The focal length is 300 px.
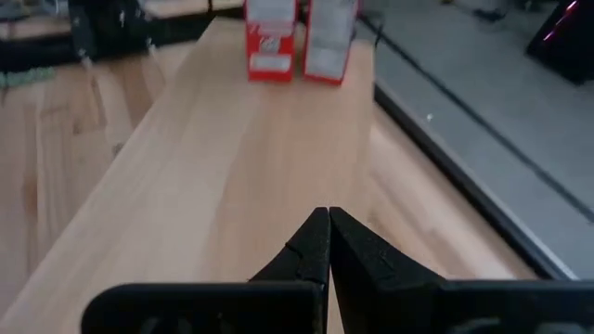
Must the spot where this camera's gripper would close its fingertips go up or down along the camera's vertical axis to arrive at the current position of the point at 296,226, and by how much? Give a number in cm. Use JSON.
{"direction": "down", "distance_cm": 2.3}

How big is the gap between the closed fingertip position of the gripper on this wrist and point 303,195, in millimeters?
115

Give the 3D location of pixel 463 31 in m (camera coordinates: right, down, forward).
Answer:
(1.314, -1.120, 2.460)

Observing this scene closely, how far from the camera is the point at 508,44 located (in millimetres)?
2371

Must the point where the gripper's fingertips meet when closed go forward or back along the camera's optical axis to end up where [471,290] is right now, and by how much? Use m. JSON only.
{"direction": "back", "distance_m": 0.075}

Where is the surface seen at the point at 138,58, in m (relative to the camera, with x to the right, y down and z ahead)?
(-0.298, -0.195, 0.539)

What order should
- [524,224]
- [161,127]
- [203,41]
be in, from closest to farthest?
[161,127], [203,41], [524,224]

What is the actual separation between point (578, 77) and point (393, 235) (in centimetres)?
255.6

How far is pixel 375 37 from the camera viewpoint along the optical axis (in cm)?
229.6

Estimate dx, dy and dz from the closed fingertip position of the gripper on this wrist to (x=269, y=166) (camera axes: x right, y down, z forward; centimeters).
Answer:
(-3.7, -1.9, 12.8)

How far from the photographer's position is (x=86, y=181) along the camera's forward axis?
379mm

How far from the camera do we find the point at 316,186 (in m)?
0.23

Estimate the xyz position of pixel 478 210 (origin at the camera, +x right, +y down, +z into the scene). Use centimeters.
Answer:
(23.3, 5.8, 40.0)

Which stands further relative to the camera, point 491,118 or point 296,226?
point 491,118

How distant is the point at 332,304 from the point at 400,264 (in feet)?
0.41

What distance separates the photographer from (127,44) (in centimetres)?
53.2

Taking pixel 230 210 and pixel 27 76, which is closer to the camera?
pixel 230 210

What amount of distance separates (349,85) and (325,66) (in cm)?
3.5

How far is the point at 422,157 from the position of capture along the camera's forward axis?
0.45 m

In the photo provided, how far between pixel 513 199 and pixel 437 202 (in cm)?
136.3

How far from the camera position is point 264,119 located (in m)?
0.27

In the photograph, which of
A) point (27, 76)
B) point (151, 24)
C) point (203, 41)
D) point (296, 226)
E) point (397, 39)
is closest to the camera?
point (296, 226)

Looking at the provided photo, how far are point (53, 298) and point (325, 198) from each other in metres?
0.17

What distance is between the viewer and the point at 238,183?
22.5 cm

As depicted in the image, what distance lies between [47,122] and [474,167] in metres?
1.71

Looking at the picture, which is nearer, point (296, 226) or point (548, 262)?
point (296, 226)

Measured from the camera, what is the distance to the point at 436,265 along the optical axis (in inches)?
13.85
